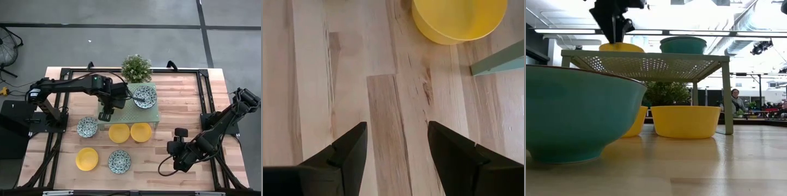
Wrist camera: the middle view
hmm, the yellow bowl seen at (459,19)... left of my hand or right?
right
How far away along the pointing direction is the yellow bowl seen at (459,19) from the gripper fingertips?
18.0 centimetres
